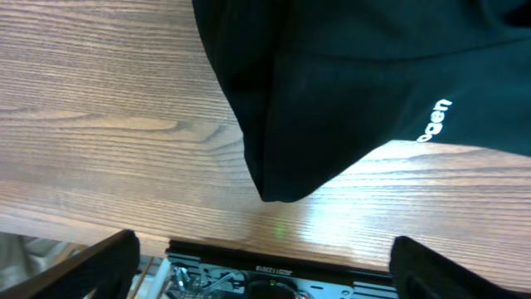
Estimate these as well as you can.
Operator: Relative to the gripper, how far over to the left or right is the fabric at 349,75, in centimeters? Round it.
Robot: Probably 6 cm to the right.
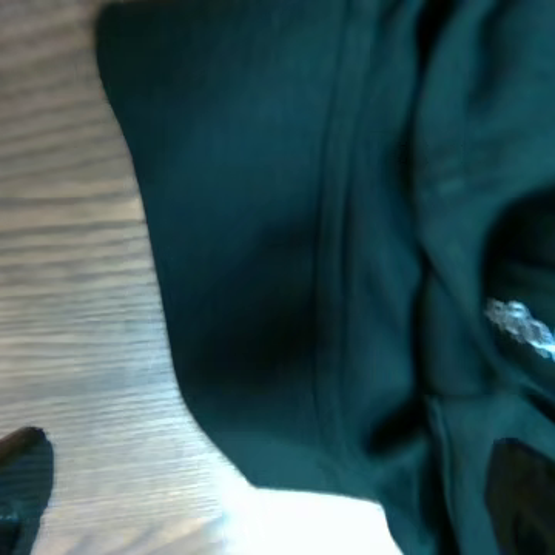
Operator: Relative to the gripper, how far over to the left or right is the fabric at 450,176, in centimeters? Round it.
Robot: Probably 5 cm to the right.
